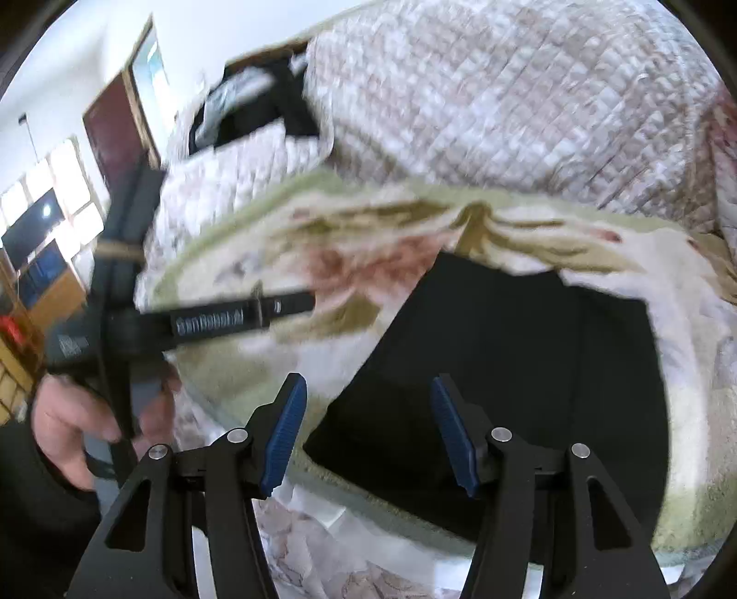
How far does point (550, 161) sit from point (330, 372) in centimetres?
46.2

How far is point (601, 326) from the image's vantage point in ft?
0.536

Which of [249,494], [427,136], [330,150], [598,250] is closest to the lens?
[249,494]

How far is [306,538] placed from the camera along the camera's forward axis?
127 mm

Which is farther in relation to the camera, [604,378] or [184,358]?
[184,358]

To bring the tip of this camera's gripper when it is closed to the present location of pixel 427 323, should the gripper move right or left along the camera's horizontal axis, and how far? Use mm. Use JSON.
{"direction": "right", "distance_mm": 43}

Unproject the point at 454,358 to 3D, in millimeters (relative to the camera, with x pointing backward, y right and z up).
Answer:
(-177, 57, -33)

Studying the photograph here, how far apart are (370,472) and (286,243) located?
32.7cm

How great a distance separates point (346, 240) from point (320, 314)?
0.147 meters

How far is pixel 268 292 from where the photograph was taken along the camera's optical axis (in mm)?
318

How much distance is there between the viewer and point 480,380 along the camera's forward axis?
16.1 cm

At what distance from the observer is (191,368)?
0.799 ft

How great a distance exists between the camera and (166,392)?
129 mm

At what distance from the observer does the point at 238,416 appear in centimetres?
19.5

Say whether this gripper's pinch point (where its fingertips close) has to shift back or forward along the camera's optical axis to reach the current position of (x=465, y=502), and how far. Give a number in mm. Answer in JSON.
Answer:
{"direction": "back", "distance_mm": 22}

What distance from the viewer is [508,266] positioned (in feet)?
0.887

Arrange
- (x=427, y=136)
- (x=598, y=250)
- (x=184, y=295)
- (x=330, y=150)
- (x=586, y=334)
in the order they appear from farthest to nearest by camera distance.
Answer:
(x=330, y=150) → (x=427, y=136) → (x=184, y=295) → (x=598, y=250) → (x=586, y=334)

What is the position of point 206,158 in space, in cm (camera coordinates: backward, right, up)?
(-45.1, -32.5, 30.5)

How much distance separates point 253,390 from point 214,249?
0.287 m

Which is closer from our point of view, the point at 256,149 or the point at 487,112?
the point at 487,112

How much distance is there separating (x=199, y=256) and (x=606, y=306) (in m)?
0.512

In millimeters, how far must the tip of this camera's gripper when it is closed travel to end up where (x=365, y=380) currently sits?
50

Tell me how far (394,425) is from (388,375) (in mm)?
35

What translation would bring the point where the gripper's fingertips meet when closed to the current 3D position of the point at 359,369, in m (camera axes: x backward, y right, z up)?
(-0.062, -0.006, -0.005)

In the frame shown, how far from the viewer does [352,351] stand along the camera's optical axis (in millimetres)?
223

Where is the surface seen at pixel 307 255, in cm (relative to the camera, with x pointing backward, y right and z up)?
(-35.5, -7.6, 6.9)

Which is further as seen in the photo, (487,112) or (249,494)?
(487,112)
